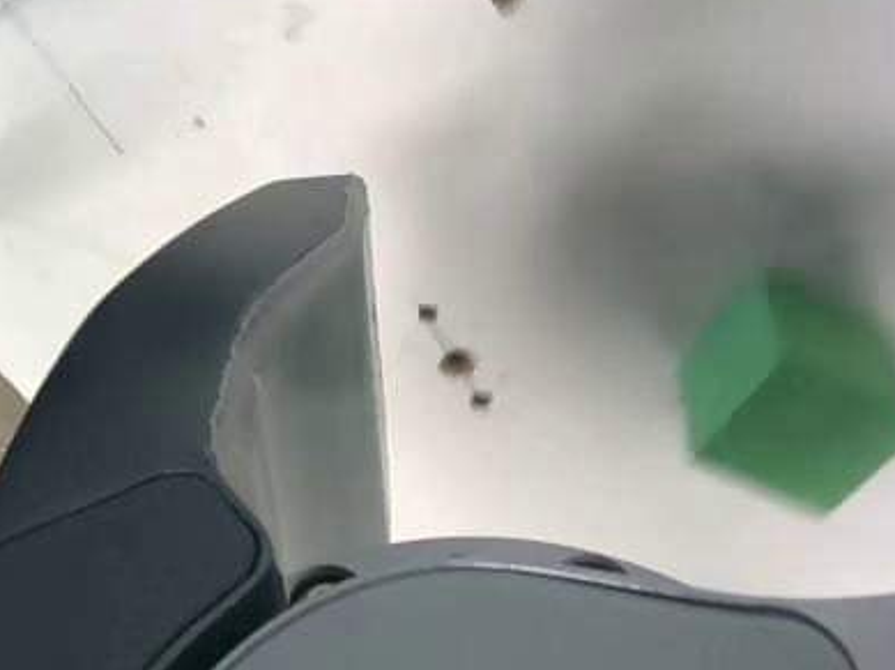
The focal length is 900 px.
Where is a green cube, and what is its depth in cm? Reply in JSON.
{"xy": [799, 392], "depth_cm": 21.5}
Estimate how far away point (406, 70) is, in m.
0.233
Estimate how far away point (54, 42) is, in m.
0.250
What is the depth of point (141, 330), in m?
0.093
